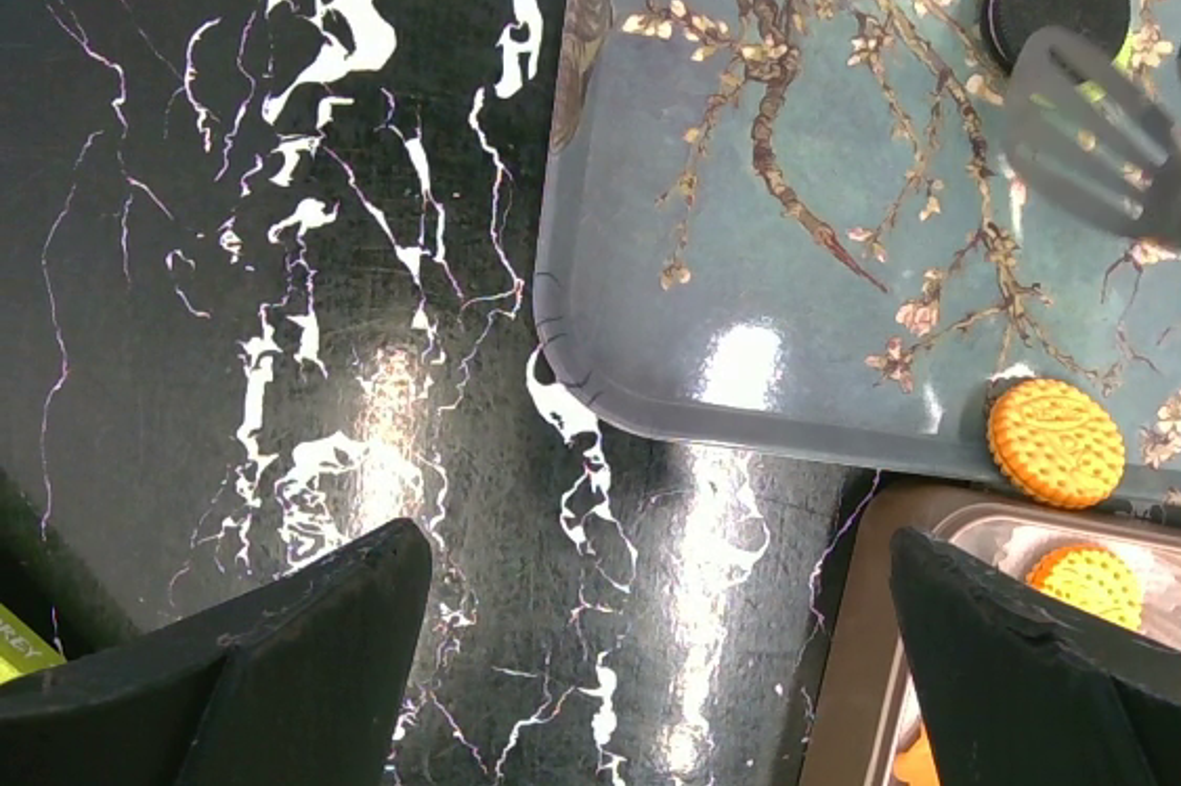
Input: What's the z-distance of the tray at (743,179) from the camera? Answer in metres. Roughly is fine. Reply in plain English.
Output: Maybe 0.27 meters.
Input: What's the grasp width for the round orange cookie at (1056,441)? Answer in metres. Roughly is fine. Reply in plain English.
Output: Just about 0.05 meters.
Input: Any idea how far the round orange cookie at (1056,441) is from the tray at (743,179)? Answer in metres. Roughly is fine. Reply in plain English.
Output: Approximately 0.14 meters.
Input: Along the viewing direction, how far away is the round orange cookie at (1056,441)? Answer in metres. Roughly is fine. Reply in plain English.
Output: It's about 0.27 meters away.
